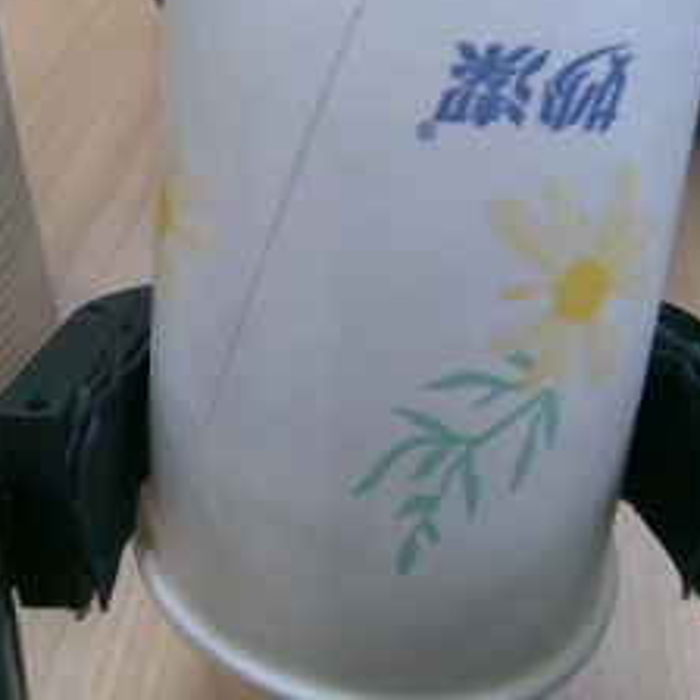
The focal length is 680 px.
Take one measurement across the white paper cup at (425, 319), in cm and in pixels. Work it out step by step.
Physical size ≈ 5.5 cm
Opposite edges: (156, 306), (652, 330)
Apparent size = √((652 - 156)² + (330 - 306)²) = 497 px
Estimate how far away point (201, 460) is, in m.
0.077
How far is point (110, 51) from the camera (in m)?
0.276
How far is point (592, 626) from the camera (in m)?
0.086
